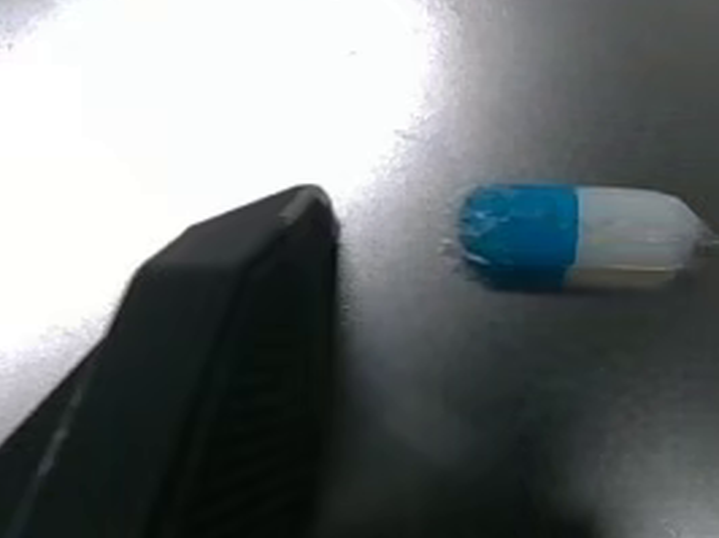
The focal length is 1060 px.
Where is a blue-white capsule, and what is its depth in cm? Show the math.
Pixel: (528, 233)
Endpoints: (460, 236), (712, 236)
Size in the image = 712 - 460 = 252 px
Real size ~ 2.5 cm
Distance = focal length * real size / size in the image = 1060 * 2.5 / 252 = 10.5 cm
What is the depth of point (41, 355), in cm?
9.7
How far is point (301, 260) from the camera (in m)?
0.09
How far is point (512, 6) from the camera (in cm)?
11.3
